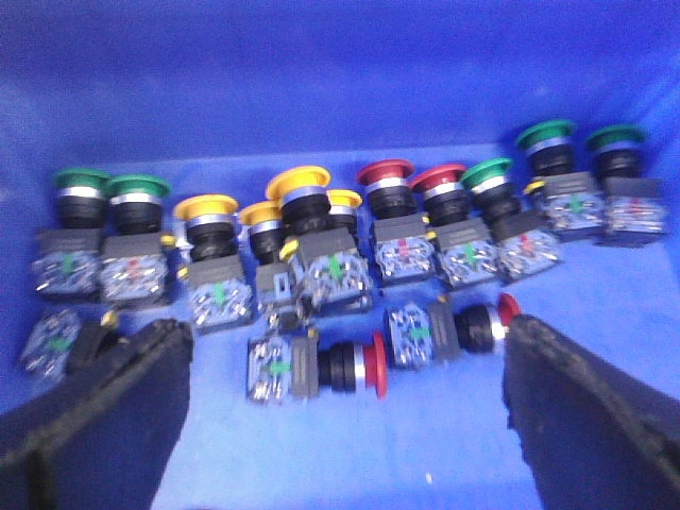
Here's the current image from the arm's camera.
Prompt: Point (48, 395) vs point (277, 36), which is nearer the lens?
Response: point (48, 395)

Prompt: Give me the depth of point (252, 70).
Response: 28 cm

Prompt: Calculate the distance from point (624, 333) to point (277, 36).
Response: 27 cm

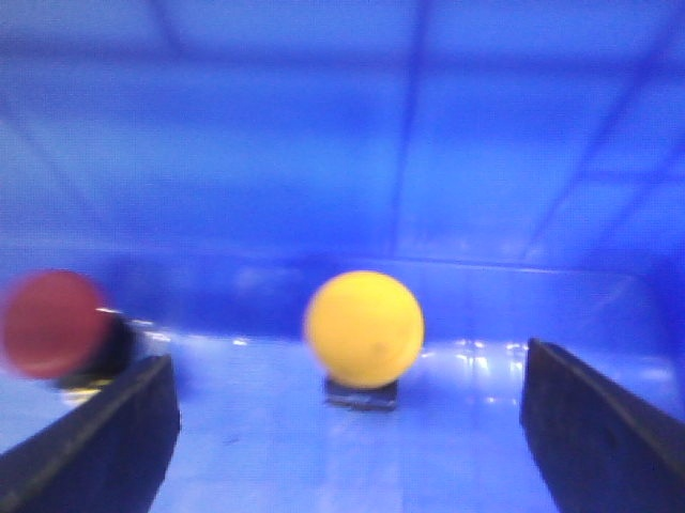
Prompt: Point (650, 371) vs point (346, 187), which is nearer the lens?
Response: point (346, 187)

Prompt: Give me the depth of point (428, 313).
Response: 25 cm

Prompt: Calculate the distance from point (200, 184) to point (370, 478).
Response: 14 cm

